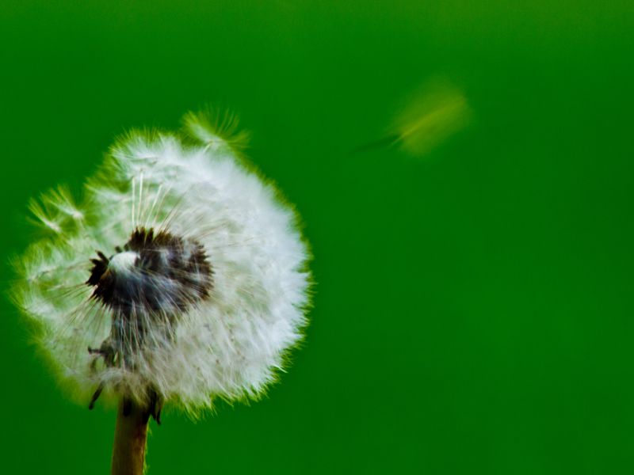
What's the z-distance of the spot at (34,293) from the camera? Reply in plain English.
I'd estimate 0.183 m.
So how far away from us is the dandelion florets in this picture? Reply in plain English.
Somewhere near 0.170 m.
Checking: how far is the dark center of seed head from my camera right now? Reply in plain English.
0.169 m.
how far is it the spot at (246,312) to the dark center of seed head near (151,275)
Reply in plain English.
It comes to 0.020 m.
